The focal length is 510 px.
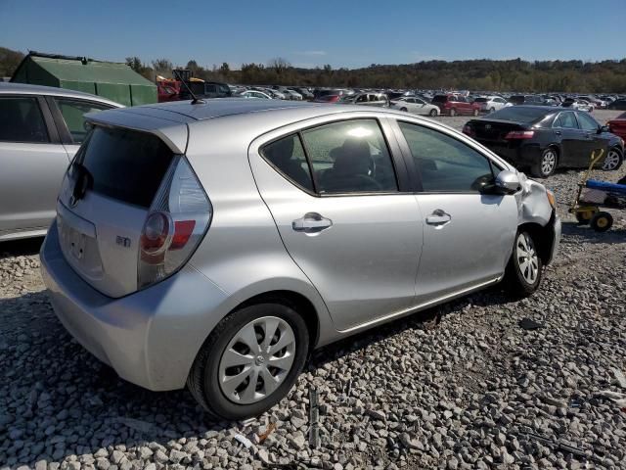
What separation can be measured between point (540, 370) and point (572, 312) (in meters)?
1.16

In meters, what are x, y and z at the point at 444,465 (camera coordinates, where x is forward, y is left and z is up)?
(2.48, -0.65, -1.13)

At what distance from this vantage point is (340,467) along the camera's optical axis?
242cm

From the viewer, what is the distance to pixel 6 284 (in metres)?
4.25

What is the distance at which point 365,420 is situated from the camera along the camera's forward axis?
2.77 m

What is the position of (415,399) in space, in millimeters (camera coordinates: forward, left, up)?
(2965, -599, -966)

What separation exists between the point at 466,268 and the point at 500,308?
2.83ft

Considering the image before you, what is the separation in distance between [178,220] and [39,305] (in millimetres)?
2223

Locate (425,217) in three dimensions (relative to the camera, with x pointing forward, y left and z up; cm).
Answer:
(321, -72, 11)

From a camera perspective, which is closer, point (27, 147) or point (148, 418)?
point (148, 418)

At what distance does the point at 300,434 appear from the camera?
103 inches

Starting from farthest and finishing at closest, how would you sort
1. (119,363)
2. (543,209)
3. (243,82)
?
1. (243,82)
2. (543,209)
3. (119,363)

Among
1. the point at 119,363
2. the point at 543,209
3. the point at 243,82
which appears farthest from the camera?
the point at 243,82

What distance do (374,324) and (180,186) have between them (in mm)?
1528

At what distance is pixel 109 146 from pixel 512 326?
3.16m

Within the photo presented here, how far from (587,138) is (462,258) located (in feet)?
33.2

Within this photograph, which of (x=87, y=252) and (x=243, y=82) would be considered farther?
(x=243, y=82)

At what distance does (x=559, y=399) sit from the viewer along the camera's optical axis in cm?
301

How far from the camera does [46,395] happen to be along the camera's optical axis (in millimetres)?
2781

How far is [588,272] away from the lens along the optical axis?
5.18 metres

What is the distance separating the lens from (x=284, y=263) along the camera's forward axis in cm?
254

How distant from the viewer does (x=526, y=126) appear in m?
10.5
